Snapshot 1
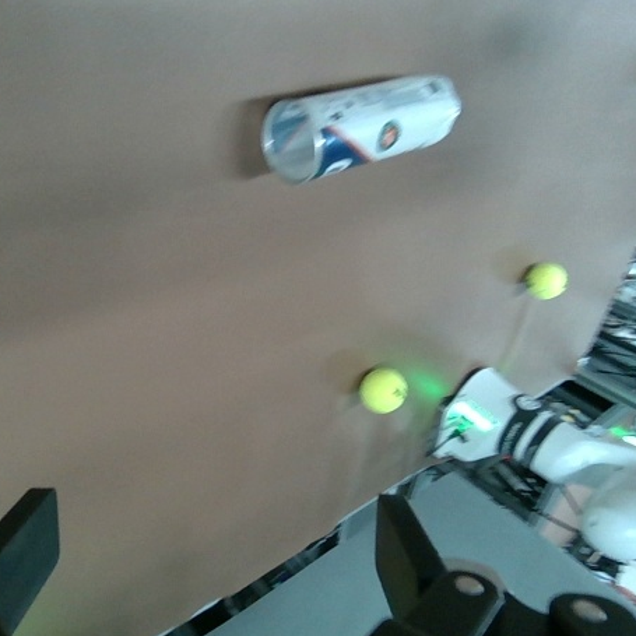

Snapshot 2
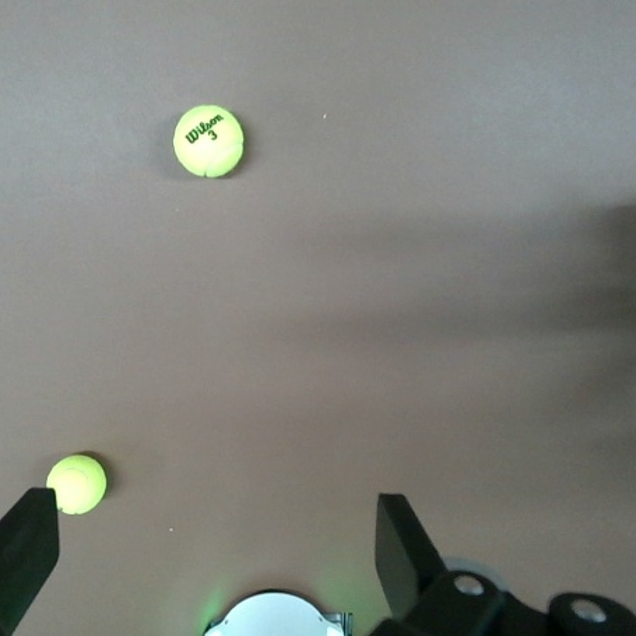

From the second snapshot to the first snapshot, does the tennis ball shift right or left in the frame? Right
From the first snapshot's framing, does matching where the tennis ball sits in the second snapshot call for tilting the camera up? No
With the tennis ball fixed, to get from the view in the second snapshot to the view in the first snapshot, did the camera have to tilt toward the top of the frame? Yes
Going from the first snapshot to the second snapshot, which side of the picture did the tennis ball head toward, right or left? Left
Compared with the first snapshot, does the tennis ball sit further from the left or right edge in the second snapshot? Right
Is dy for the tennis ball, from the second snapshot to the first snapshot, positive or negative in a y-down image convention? Positive
